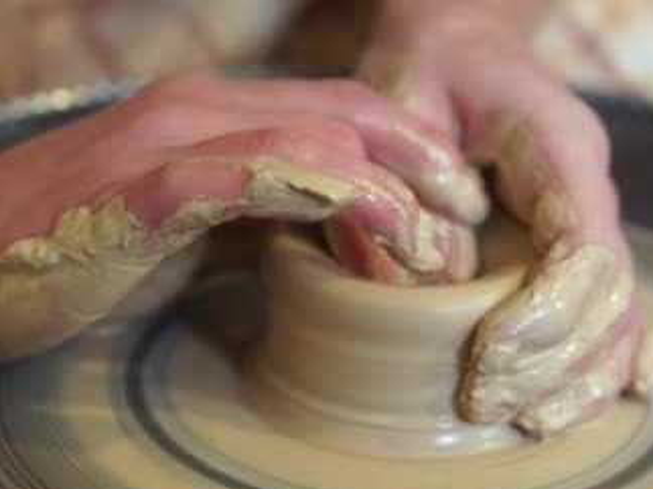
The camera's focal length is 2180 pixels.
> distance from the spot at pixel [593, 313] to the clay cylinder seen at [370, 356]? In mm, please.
74mm.
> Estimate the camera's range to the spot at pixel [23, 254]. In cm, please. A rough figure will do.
68cm.
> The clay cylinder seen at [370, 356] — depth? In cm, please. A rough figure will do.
70cm.
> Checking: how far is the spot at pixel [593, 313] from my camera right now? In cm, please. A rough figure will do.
70cm.
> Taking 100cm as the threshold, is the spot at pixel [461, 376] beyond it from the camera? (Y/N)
N.
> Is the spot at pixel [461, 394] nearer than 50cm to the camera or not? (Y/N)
N.
